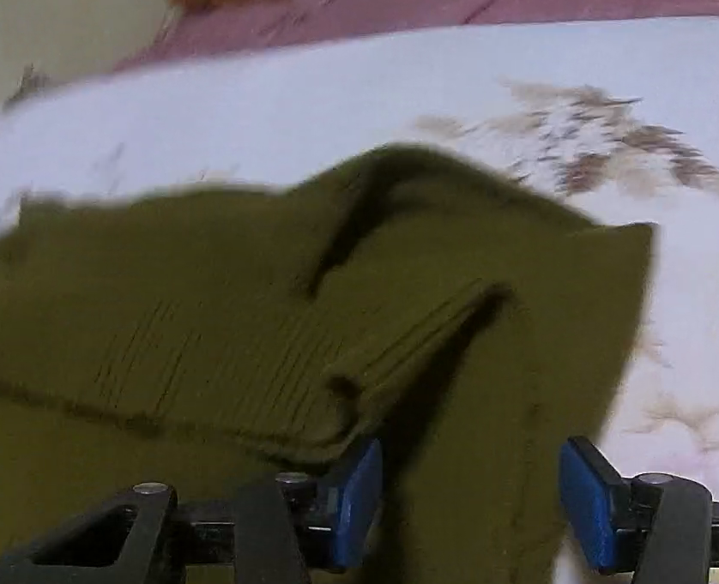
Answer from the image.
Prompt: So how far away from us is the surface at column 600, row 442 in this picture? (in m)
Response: Somewhere near 0.20 metres.

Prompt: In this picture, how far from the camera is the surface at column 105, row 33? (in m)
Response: The camera is 1.49 metres from the surface at column 105, row 33.

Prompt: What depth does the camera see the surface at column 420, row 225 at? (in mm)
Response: Looks like 280 millimetres.

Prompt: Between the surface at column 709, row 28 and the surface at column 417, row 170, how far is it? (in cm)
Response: approx 26 centimetres

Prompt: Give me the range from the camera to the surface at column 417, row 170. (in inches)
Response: The camera is 11 inches from the surface at column 417, row 170.

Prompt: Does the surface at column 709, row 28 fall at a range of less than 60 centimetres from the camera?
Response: Yep.

